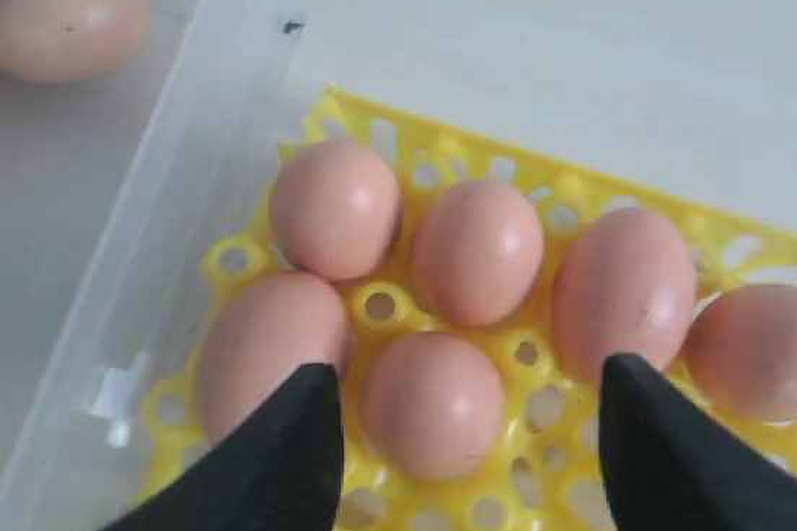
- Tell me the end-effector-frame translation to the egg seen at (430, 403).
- In the gripper frame, the offset from the fingertips to the egg seen at (430, 403) is 9 millimeters to the left, 40 millimeters down and 60 millimeters forward.
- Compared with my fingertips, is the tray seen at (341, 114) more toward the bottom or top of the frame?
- The tray seen at (341, 114) is closer to the top edge than the fingertips.
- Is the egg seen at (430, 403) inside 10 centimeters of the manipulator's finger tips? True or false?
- true
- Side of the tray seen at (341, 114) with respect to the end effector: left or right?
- To center on the tray seen at (341, 114), the arm must translate left.
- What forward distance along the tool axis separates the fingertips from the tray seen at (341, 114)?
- Measured along the approach axis, the fingertips are short of the tray seen at (341, 114) by 160 millimeters.
